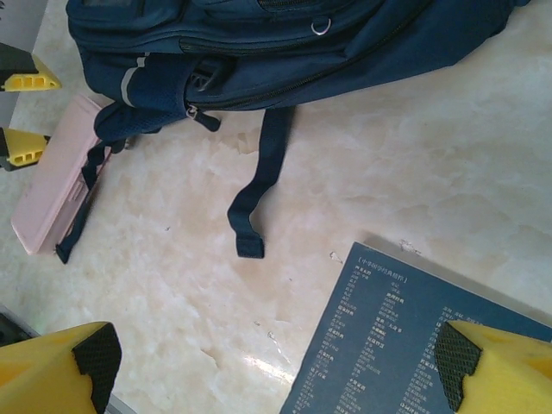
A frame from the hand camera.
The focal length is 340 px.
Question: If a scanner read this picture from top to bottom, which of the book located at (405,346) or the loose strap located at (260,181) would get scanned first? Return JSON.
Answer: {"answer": "the loose strap"}

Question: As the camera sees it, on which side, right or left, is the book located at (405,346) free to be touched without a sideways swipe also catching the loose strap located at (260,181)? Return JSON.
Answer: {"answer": "right"}

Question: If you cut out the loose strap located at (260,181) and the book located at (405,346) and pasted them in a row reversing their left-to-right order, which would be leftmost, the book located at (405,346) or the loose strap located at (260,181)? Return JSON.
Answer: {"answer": "the book"}

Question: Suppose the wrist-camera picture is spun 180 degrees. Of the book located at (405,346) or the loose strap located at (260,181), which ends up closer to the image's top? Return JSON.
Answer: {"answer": "the book"}

